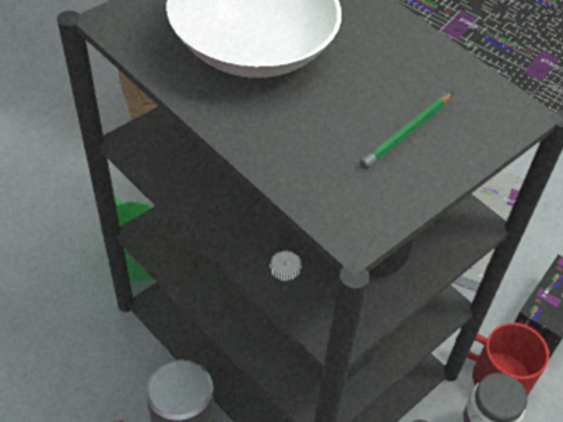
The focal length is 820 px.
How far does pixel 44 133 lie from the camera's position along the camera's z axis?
51.21 inches

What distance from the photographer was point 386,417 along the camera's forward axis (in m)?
1.01

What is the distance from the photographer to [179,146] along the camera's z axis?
0.86m

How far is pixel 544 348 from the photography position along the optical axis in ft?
3.31

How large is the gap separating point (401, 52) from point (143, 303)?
21.11 inches

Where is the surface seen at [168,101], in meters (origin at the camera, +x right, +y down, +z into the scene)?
(-0.092, -0.090, 0.686)

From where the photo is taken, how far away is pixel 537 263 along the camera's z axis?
1.19 metres

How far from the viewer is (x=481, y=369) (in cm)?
102.5

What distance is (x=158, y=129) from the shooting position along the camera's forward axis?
0.88 m

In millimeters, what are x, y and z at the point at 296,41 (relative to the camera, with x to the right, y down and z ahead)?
(14, -150, 735)

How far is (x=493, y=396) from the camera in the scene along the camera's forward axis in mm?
923

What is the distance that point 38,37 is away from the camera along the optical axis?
1440mm

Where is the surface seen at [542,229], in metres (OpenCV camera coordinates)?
(0.399, 0.028, 1.226)
